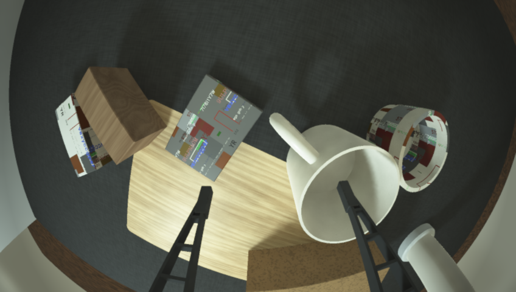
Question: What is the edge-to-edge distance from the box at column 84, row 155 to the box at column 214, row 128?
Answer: ~10 cm

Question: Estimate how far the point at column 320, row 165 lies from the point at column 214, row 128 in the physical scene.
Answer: ~10 cm

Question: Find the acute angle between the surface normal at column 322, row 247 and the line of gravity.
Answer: ~90°

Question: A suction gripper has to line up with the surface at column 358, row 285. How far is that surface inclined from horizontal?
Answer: ~0°

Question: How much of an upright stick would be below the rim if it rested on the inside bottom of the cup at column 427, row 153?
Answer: ~6 cm

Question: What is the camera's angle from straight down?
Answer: ~18°

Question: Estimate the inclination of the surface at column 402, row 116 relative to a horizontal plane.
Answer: ~89°

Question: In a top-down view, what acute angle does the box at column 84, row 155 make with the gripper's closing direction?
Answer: ~76°

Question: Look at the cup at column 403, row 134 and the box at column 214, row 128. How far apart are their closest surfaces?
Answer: ~12 cm

